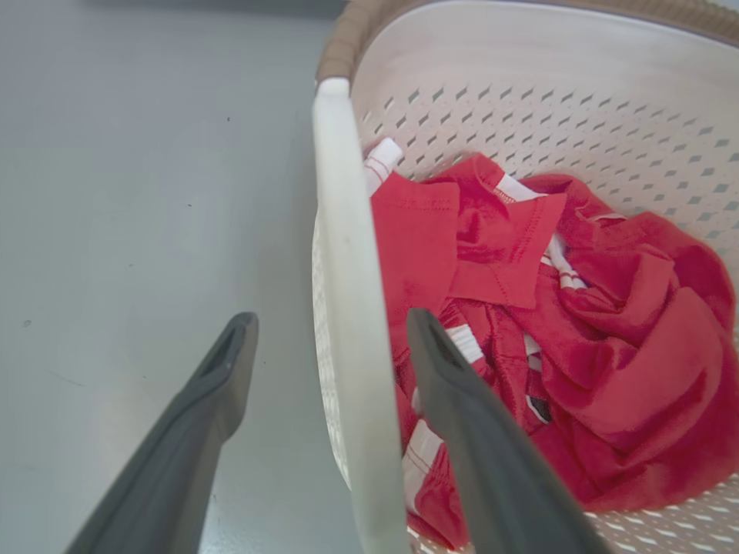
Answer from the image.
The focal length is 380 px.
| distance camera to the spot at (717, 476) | 21.0 cm. |
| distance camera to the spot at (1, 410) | 18.6 cm. |
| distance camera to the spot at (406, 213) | 20.8 cm. |
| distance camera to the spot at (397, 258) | 20.1 cm. |
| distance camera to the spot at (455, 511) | 17.5 cm. |
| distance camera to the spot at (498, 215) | 23.3 cm. |
